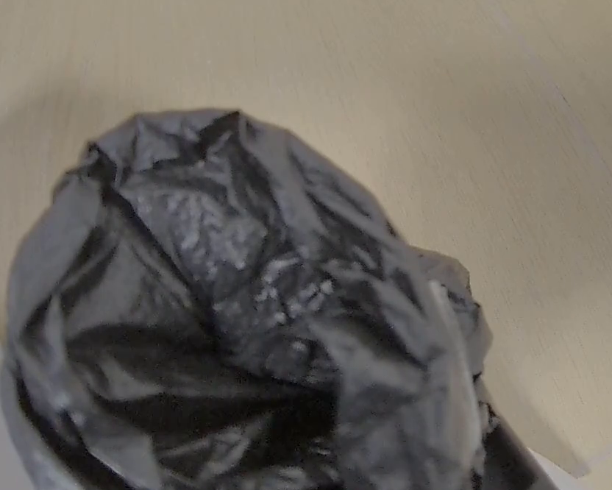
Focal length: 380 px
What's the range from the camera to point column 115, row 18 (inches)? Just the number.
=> 10.0
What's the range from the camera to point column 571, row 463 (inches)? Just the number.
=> 5.7
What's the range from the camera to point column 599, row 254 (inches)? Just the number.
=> 6.2
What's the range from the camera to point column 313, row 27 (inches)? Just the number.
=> 8.5
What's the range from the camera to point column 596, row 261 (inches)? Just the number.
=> 6.2
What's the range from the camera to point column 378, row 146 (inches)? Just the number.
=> 7.5
